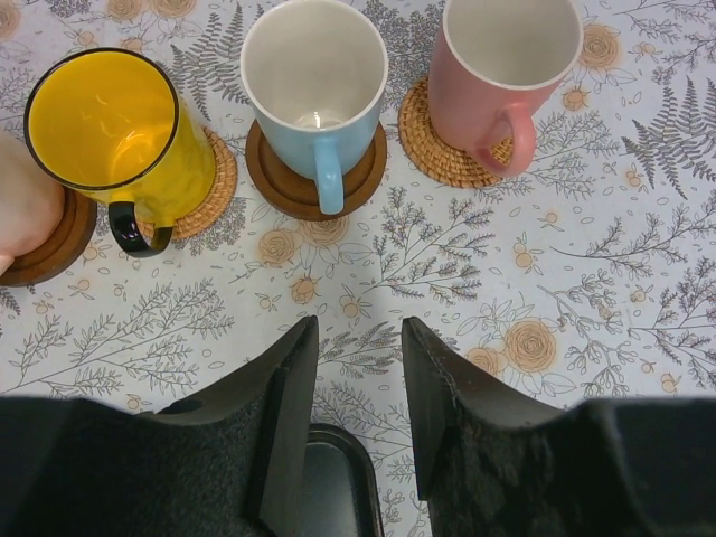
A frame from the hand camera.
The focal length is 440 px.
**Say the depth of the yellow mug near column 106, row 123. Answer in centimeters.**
approximately 30.0 cm

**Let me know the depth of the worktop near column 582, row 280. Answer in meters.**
approximately 0.336 m

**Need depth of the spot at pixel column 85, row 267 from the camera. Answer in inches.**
approximately 12.9 in

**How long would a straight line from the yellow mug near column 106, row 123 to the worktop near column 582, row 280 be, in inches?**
approximately 14.4 in

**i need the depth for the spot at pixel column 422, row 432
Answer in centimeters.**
approximately 10.3 cm

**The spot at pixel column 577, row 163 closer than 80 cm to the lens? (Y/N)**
Y

